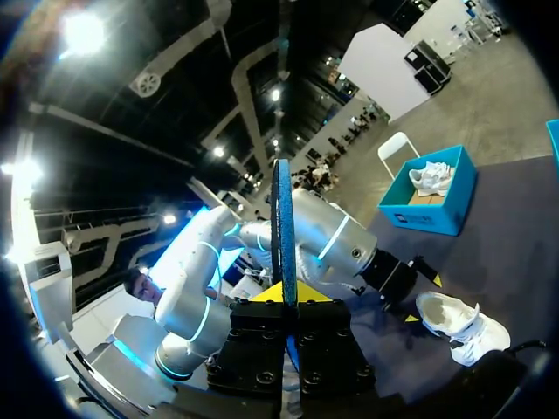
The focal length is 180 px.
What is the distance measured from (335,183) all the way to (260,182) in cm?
296.4

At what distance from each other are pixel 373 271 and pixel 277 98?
7.58 metres

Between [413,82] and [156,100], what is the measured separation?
6.70 m

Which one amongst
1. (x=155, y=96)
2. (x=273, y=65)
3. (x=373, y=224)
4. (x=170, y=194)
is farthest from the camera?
(x=170, y=194)

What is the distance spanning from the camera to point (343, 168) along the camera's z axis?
20.922 ft

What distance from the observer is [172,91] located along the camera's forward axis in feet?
9.79

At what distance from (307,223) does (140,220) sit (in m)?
6.99

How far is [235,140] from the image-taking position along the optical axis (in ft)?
20.98

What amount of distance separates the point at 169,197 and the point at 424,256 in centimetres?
698.7

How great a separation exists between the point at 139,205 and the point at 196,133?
3016 millimetres

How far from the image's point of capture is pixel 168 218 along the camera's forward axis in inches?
227.24

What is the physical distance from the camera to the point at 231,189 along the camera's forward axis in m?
7.00

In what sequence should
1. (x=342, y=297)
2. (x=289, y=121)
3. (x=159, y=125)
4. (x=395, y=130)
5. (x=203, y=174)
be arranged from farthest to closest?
(x=289, y=121) > (x=203, y=174) > (x=395, y=130) > (x=159, y=125) > (x=342, y=297)

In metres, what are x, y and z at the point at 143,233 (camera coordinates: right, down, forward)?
(-5.551, 0.706, 5.228)

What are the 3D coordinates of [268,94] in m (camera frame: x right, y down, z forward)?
(-0.862, -4.451, 5.746)

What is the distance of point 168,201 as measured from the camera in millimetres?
5553

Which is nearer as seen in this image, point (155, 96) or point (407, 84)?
point (155, 96)

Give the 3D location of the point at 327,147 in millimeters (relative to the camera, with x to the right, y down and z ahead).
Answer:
(1399, -2649, 6884)

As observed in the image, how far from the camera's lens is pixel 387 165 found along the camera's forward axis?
6.186ft

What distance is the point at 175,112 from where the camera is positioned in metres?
3.56

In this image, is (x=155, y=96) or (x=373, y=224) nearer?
(x=373, y=224)

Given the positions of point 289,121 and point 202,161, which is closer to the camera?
point 202,161

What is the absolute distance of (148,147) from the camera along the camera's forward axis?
11.726 ft
